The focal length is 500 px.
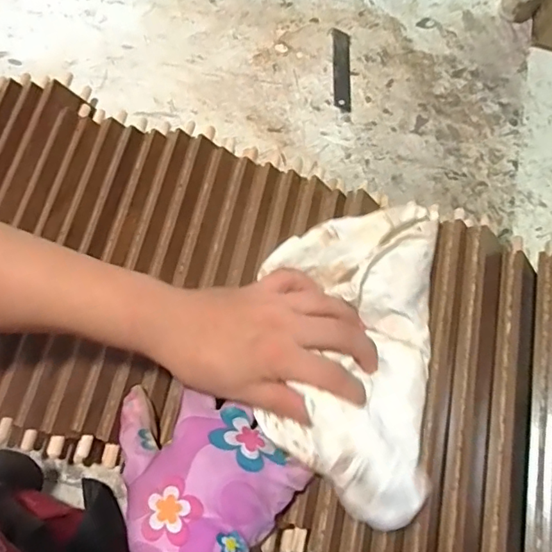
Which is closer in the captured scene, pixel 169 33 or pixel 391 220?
pixel 391 220

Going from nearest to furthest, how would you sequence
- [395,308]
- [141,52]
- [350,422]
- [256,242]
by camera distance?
[350,422]
[395,308]
[256,242]
[141,52]

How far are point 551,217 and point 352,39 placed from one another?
0.27m

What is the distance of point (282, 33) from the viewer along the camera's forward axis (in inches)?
20.83

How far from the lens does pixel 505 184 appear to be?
0.48m

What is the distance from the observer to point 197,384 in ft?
1.06

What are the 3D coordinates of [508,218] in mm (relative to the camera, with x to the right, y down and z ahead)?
(212, -53, 470)

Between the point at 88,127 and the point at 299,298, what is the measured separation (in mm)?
249

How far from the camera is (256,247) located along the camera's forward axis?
404mm

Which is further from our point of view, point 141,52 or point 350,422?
point 141,52

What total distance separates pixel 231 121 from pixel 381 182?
15.8 centimetres

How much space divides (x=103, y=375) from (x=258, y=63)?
0.35 meters

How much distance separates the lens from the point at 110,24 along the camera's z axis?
527mm

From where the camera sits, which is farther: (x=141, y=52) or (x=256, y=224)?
(x=141, y=52)

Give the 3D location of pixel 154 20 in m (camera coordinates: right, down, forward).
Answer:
(-0.130, -0.275, 0.529)

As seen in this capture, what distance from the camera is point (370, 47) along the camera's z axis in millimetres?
527

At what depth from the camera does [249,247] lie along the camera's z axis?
40.5 cm

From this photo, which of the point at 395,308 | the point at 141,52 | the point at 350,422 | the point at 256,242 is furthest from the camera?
the point at 141,52

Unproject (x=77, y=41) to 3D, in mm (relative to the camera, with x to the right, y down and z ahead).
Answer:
(-209, -247, 515)

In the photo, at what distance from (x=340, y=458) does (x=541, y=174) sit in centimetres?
36.9

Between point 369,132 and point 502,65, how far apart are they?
6.43 inches

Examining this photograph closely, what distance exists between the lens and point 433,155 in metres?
0.49

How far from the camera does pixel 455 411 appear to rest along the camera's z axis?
1.221 ft
